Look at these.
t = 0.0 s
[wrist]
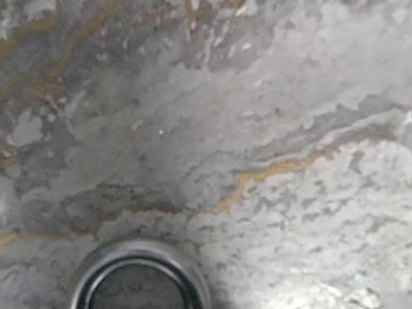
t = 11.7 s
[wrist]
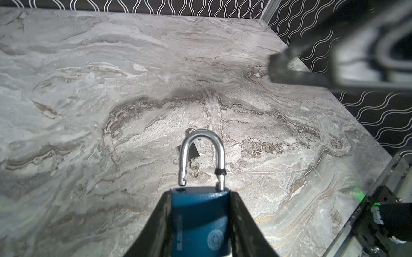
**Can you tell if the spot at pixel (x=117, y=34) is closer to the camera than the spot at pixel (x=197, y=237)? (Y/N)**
N

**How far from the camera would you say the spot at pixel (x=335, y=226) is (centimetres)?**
29.1 cm

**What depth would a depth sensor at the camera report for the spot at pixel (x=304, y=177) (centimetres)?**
32.8 cm

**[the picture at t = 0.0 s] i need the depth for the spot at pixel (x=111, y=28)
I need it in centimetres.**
8.2 cm

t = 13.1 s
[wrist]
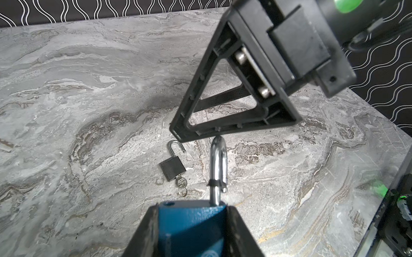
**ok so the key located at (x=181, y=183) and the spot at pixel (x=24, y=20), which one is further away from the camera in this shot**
the spot at pixel (x=24, y=20)

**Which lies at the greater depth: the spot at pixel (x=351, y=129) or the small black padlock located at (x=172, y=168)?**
the spot at pixel (x=351, y=129)

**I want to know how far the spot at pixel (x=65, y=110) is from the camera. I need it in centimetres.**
27.8 cm

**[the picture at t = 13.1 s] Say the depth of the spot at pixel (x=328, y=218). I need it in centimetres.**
30.9 cm

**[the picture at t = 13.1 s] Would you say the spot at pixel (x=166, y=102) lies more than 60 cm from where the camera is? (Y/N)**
N

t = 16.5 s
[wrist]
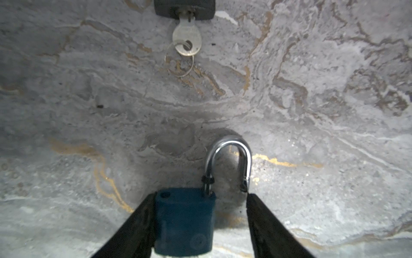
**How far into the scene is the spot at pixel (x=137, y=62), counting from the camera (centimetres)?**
8.5 cm

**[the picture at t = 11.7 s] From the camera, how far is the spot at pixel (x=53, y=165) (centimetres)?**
21.5 cm

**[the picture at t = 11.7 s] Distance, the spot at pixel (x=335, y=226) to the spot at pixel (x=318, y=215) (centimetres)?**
3.8 cm

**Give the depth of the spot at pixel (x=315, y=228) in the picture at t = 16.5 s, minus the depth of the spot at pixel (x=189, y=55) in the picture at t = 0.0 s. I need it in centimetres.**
2.4 cm

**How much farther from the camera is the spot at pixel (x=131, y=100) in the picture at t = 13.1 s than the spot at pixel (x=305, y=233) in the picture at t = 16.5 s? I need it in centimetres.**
21.7 cm

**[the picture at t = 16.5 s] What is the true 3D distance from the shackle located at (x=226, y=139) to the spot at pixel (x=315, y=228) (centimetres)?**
9.7 cm

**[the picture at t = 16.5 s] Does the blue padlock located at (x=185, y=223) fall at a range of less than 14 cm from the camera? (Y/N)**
Y

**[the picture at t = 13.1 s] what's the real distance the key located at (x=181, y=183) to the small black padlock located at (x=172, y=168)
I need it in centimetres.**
2.6 cm

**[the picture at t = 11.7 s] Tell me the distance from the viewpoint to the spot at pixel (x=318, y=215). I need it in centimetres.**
29.4 cm

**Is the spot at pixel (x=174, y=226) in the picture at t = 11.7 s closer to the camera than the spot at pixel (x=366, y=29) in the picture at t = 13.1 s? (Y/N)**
Y

